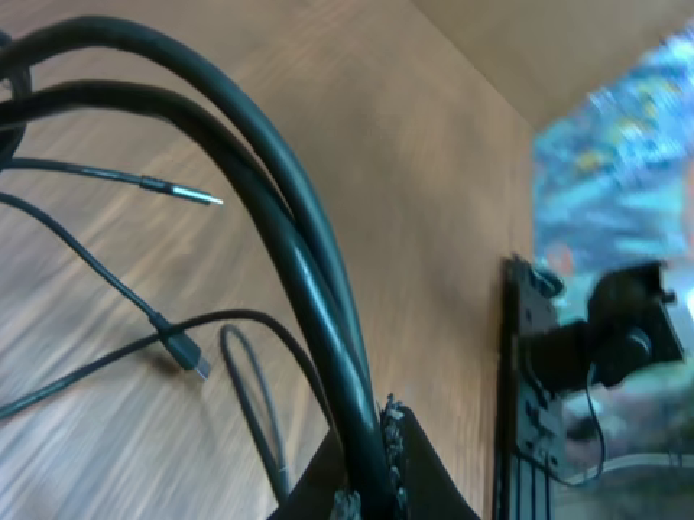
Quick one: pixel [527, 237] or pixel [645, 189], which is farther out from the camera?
pixel [645, 189]
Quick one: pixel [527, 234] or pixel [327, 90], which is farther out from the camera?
pixel [527, 234]
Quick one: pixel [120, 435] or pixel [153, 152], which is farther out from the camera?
pixel [153, 152]
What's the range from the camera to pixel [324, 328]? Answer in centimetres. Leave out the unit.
7.2
